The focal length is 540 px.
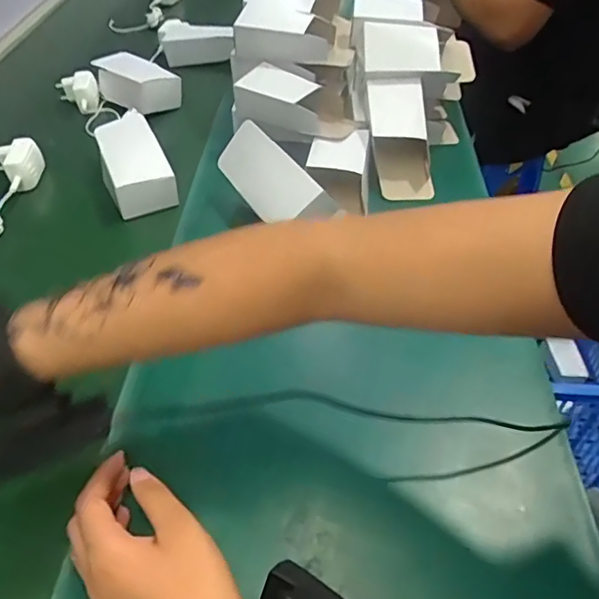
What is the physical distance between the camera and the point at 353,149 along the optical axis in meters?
0.63

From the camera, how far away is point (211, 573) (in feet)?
0.96

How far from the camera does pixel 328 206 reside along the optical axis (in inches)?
20.47

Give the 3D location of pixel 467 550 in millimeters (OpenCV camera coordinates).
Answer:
(111, 166, 356)

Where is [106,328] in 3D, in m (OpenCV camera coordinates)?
(-0.103, 0.016, 0.287)

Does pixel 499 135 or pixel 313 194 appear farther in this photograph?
pixel 499 135

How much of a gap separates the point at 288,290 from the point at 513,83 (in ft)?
2.91

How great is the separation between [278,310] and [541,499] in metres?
0.23

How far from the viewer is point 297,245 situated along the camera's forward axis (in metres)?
0.30

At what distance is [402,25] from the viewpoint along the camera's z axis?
63.4 centimetres

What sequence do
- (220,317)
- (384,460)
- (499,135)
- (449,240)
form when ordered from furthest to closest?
(499,135)
(384,460)
(220,317)
(449,240)

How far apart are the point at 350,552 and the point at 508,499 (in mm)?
118

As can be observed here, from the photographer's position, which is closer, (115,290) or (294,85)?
(115,290)

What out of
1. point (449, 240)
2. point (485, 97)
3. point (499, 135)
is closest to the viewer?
point (449, 240)

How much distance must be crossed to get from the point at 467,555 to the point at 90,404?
0.26 m

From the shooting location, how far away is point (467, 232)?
10.53 inches

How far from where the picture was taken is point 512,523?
365mm

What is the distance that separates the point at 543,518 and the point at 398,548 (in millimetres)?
102

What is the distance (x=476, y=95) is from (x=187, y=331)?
0.91 m

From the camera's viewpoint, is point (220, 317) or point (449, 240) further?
point (220, 317)

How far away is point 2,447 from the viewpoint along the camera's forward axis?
278 mm

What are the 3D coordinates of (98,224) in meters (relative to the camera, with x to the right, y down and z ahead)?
(-0.226, -0.084, 0.605)

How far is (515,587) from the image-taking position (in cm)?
34.1
